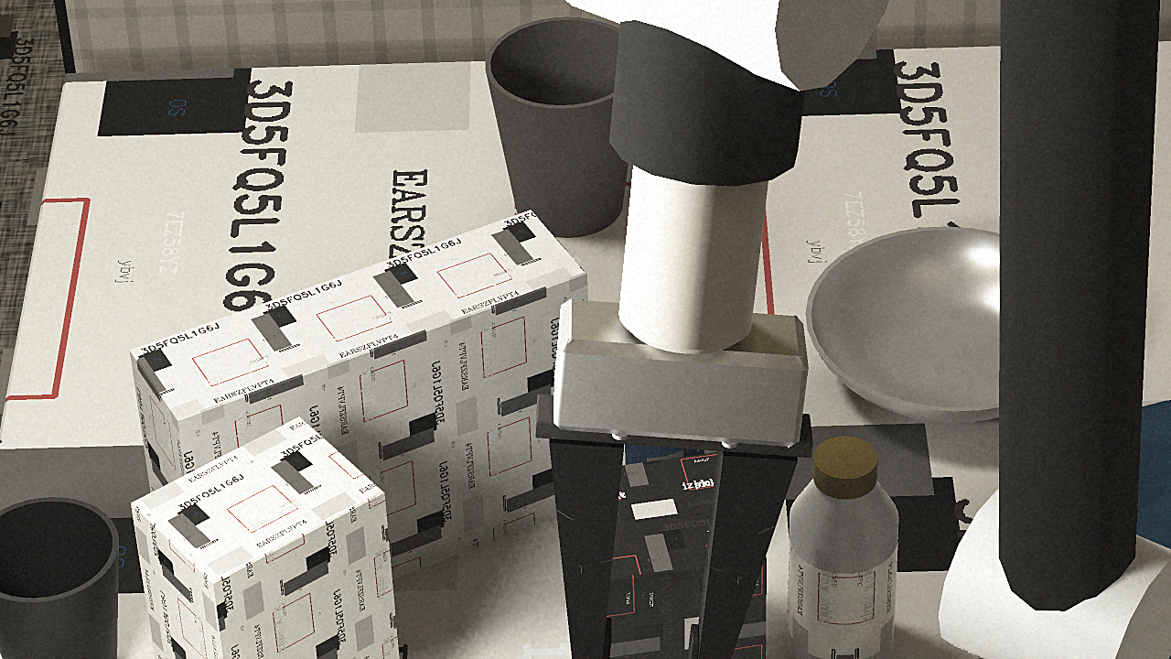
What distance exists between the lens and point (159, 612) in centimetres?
157.3

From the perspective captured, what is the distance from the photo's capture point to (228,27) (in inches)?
85.08

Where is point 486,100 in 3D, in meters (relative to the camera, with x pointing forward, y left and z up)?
(2.040, 0.059, 0.137)

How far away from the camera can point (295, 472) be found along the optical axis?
5.097 ft

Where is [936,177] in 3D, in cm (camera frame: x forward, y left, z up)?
(196.9, -20.2, 8.8)

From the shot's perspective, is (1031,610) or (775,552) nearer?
(1031,610)

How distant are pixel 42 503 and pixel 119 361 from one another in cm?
22.3

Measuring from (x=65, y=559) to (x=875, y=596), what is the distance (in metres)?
0.395

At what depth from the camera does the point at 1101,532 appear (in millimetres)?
1369

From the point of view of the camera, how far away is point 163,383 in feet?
5.287

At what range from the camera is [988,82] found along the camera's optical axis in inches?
80.27

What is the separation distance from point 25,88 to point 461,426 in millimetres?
1830

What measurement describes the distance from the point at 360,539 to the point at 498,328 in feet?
0.518

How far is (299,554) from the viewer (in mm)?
1527

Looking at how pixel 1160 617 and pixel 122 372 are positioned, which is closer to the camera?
pixel 1160 617

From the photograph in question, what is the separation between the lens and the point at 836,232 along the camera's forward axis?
76.06 inches

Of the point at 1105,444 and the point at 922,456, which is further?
the point at 922,456
